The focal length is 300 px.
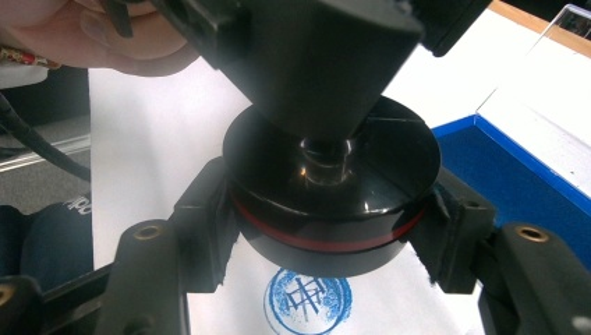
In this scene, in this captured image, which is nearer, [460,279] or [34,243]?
[460,279]

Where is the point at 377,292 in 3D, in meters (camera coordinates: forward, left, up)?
(0.160, -0.043, -0.066)

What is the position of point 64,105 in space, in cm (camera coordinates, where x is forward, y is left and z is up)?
(124.3, 95.2, 25.5)

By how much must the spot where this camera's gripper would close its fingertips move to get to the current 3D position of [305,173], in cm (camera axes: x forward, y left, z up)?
(-3.7, 0.6, 0.5)

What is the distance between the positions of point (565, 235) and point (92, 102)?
351mm

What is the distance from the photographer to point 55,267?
0.217m

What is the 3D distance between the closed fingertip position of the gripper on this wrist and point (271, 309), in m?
0.080

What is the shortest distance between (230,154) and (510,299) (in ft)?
0.236

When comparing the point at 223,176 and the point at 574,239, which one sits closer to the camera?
the point at 223,176

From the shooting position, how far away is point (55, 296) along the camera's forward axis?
0.200ft

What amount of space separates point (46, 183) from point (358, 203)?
1327mm

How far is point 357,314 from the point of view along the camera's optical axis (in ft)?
0.500

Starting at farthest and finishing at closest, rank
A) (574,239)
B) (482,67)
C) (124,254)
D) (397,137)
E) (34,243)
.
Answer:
1. (482,67)
2. (34,243)
3. (574,239)
4. (397,137)
5. (124,254)

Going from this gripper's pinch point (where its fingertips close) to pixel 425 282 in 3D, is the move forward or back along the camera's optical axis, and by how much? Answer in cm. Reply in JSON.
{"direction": "forward", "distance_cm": 5.1}

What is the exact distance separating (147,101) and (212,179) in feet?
0.708

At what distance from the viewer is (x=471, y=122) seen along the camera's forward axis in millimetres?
230

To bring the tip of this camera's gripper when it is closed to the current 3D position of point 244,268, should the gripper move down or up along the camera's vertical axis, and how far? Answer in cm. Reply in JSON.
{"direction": "down", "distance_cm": 4.9}

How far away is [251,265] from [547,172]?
0.648 ft

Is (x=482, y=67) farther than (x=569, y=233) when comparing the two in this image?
Yes

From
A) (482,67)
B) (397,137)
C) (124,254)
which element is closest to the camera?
(124,254)

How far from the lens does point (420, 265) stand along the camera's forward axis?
17.0cm

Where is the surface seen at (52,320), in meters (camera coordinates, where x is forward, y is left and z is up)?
(0.060, 0.048, -0.031)

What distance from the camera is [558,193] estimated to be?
187mm

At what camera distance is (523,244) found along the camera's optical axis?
0.063 m

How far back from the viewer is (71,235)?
0.229 m

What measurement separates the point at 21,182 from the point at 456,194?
1.399 meters

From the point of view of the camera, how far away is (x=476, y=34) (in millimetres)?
364
